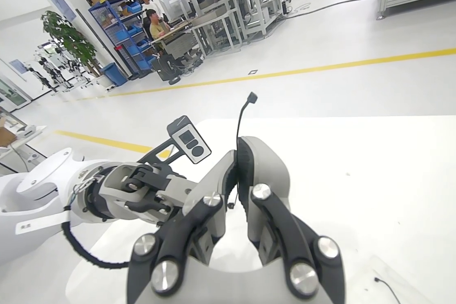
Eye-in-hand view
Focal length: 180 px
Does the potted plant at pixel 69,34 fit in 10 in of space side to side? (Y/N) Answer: N
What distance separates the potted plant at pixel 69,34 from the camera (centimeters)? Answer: About 414.2 cm
